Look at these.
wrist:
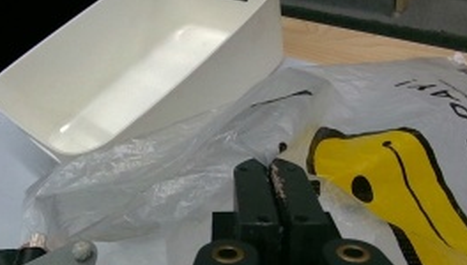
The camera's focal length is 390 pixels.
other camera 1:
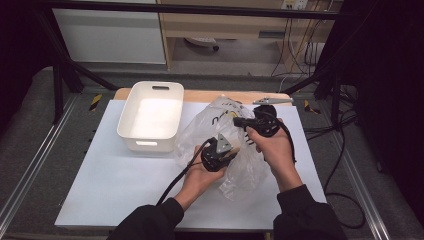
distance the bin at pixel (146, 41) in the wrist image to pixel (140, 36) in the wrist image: 11 millimeters.
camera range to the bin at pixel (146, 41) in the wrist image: 519 millimeters.
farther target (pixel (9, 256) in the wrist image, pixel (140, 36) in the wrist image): Pixel (140, 36) in the wrist image.
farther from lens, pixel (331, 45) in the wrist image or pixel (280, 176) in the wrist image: Pixel (331, 45) in the wrist image.
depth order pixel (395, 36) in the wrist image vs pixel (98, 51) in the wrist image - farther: Pixel (395, 36) in the wrist image.
